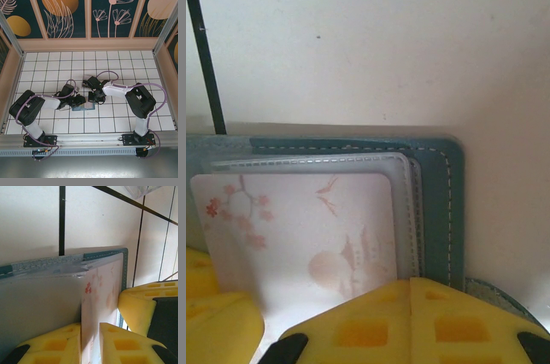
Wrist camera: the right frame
For a straight-on approach to the card holder located at (439, 208), shift the end effector 7 millimeters right and 26 millimeters up.
